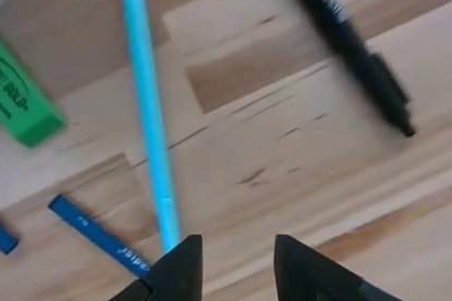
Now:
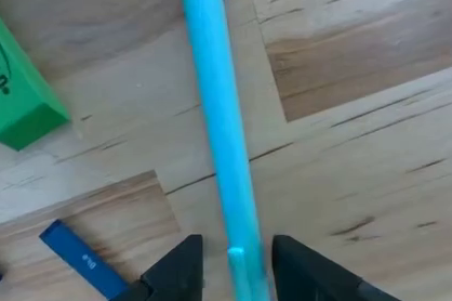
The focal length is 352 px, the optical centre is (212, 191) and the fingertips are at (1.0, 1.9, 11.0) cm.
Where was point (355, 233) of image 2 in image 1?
[253, 180]
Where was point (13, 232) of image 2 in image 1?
[27, 206]
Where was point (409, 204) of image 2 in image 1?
[283, 157]
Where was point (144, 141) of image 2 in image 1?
[115, 134]
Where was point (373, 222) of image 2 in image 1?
[264, 172]
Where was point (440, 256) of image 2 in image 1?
[306, 188]
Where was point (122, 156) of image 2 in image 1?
[101, 145]
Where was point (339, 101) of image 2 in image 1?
[233, 99]
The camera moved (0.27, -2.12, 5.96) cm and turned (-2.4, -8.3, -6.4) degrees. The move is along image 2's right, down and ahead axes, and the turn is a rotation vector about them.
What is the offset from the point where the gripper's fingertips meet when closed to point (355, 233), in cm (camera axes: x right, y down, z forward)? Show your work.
In image 1: (253, 180)
Lens distortion: small
Without the rotation = (253, 180) rotated by (2.4, 8.3, 6.4) degrees = (308, 172)
Parallax in y = 172 - 233 = -61 px
Pixels from centre = 172 - 191 = -19 px
Depth = (focal length · move down - pixels from centre · move ahead) / parallax = (352 · (-2.12) - (-19) · 5.96) / (-61) = (-746.24 - (-113.24)) / (-61) = -633 / (-61) = 10.4 cm
Right of the camera = (x - centre x) · depth / focal length = (355 - 212) · 10.4 / 352 = 4.2 cm
Down from the camera = (y - centre y) · depth / focal length = (233 - 191) · 10.4 / 352 = 1.2 cm
Offset = (right, down, depth) - fingertips = (4.2, 1.2, 10.4) - (1.0, 1.9, 11.0) = (3.2, -0.7, -0.6) cm
Between the fingers? maybe
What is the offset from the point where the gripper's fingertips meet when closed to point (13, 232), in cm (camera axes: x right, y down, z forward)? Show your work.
In image 1: (27, 206)
Lens distortion: small
Without the rotation = (27, 206) rotated by (2.4, 8.3, 6.4) degrees = (88, 174)
Parallax in x = 88 - 13 = 75 px
Pixels from centre = 88 - 212 = -124 px
Depth = (focal length · move right - pixels from centre · move ahead) / parallax = (352 · 0.27 - (-124) · 5.96) / 75 = (95.04 - (-739.04)) / 75 = 834.08 / 75 = 11.1 cm
Right of the camera = (x - centre x) · depth / focal length = (13 - 212) · 11.1 / 352 = -6.3 cm
Down from the camera = (y - centre y) · depth / focal length = (232 - 191) · 11.1 / 352 = 1.3 cm
Offset = (right, down, depth) - fingertips = (-6.3, 1.3, 11.1) - (1.0, 1.9, 11.0) = (-7.3, -0.6, 0.1) cm
Between the fingers? no
